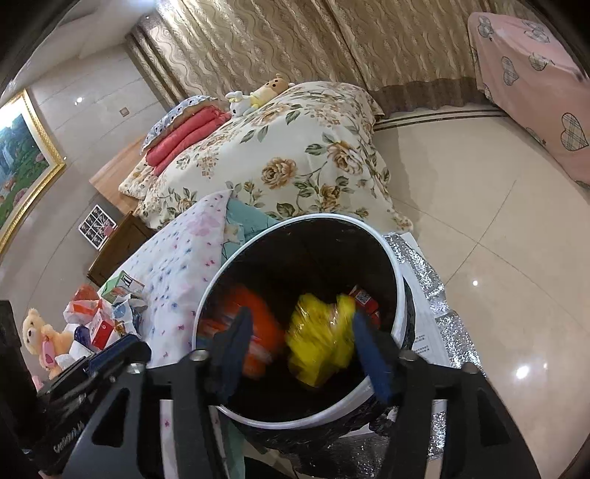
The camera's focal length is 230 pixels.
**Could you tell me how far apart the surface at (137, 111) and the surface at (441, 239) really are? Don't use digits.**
two thousand six hundred two millimetres

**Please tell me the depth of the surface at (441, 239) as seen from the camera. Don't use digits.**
six hundred forty-seven millimetres

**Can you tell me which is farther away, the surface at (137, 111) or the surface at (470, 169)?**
the surface at (137, 111)

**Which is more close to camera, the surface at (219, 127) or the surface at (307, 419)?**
the surface at (307, 419)

